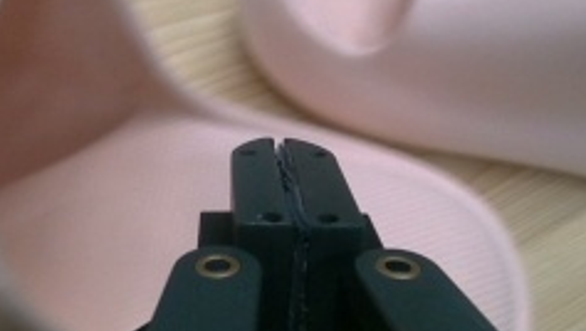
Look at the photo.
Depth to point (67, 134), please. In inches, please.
6.6 in

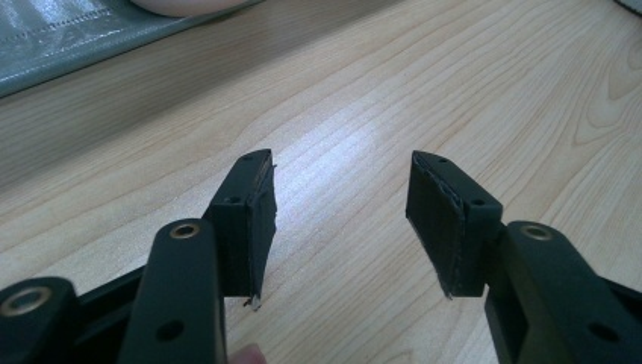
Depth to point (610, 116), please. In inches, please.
9.3 in

